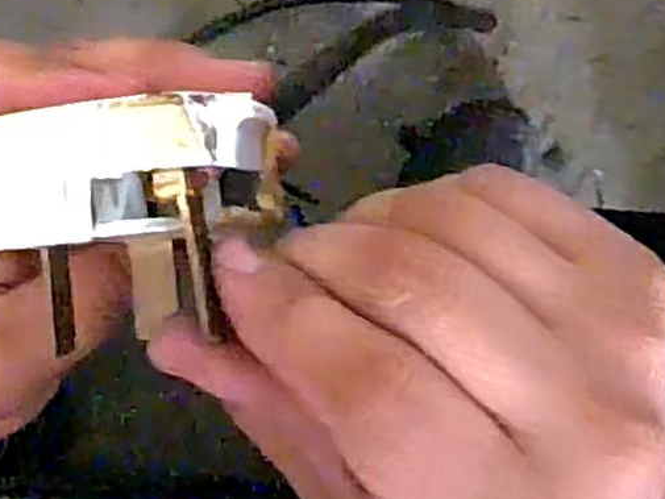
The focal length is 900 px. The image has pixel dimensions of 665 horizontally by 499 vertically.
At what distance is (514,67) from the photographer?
2.799ft

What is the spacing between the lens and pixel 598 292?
0.666ft

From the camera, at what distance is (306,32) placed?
79.8 cm

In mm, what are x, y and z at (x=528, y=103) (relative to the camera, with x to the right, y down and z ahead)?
(166, -133, 858)

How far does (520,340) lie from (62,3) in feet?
2.204

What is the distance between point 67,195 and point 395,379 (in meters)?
0.071

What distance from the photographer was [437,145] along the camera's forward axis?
0.795 metres

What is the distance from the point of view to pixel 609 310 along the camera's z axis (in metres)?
0.202

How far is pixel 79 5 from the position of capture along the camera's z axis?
2.502ft

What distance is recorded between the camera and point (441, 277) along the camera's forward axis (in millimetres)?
188

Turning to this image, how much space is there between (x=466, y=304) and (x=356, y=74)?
0.632 metres

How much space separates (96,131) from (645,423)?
120 mm

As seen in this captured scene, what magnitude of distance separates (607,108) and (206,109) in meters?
0.713

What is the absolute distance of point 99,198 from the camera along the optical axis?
0.630 ft

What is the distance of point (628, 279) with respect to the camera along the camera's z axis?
20.7 centimetres

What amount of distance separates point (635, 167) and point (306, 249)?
27.34 inches

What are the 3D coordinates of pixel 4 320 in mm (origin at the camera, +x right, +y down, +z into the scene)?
(-85, 19, 224)

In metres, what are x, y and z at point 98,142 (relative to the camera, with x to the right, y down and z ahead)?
(-0.046, -0.021, 0.172)
